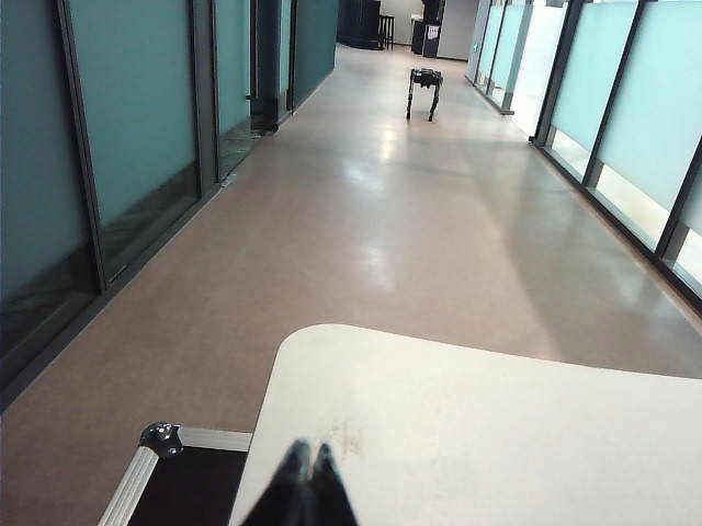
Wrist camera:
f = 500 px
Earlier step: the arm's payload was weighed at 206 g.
**Question:** What's the z-distance of the spot at pixel column 482, row 248 from the camera in m?
**Answer:** 2.44 m

**Question:** The spot at pixel column 589, row 460 and the spot at pixel column 81, row 81: which of them is farther from the lens?
**Answer:** the spot at pixel column 81, row 81

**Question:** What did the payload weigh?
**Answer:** 206 g

**Question:** Tell me how far into the scene the metal-edged black case located at column 176, row 482 sits, measured from the camera. Report lengths in m.
**Answer:** 0.56 m

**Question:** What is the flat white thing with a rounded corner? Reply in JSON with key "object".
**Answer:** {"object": "tabletop"}

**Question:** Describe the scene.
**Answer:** A long indoor corridor with a shiny brownish floor runs between frosted glass panels in dark frames. A dark legged robot stands further down the corridor. In the foreground are a white tabletop, a black case with metal edging and the dark tips of a gripper.

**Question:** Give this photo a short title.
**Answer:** Glass-Lined Office Corridor

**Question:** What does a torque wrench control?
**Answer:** How tightly a fastener is turned

